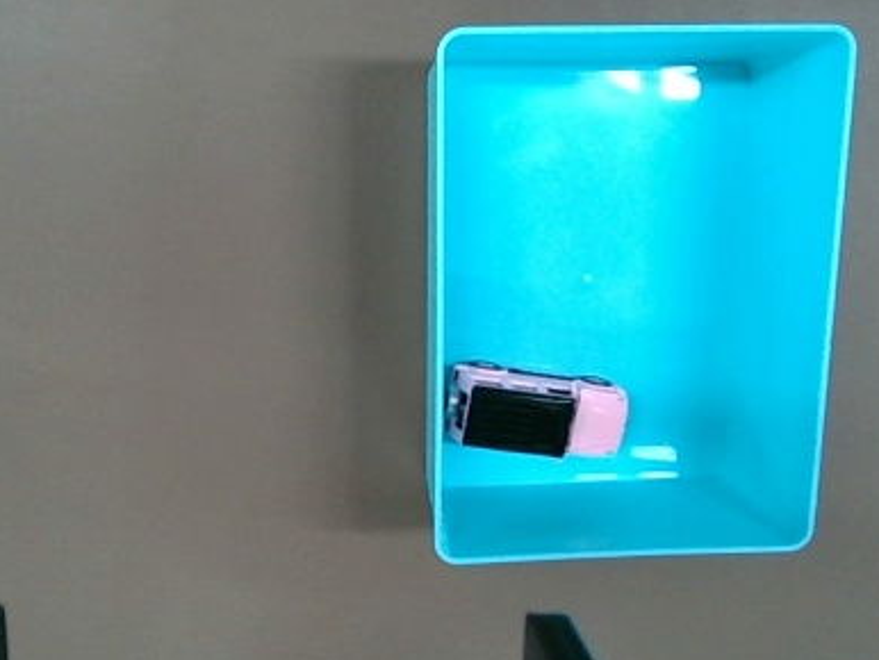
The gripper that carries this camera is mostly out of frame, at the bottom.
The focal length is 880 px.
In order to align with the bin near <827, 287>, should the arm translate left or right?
Right.

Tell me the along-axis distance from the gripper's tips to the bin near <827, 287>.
Roughly 33.2 cm.

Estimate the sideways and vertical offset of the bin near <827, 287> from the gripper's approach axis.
29.3 cm right / 3.4 cm up.

